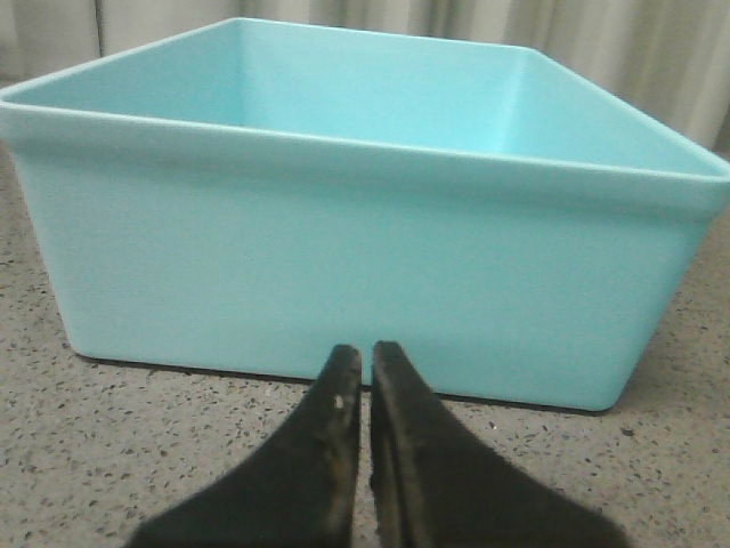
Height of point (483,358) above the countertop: 1.0 in
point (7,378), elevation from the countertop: 0.0 in
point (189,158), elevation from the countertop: 3.8 in
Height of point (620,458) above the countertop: 0.0 in
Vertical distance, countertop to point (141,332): 0.8 in
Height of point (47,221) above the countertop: 2.7 in
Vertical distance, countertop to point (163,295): 1.6 in
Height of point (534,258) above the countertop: 2.9 in
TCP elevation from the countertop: 3.0 in
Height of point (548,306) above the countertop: 2.1 in
